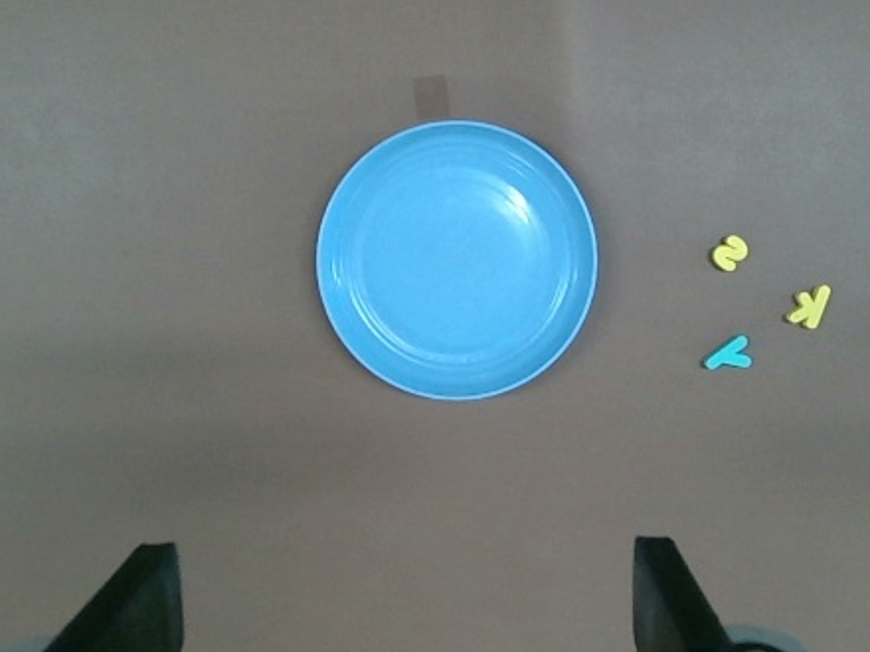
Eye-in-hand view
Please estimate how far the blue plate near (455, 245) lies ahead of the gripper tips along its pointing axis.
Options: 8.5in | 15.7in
15.7in
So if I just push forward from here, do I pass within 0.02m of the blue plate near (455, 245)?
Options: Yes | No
No
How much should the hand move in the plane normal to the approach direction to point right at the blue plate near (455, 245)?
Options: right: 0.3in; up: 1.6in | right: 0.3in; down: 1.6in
right: 0.3in; up: 1.6in
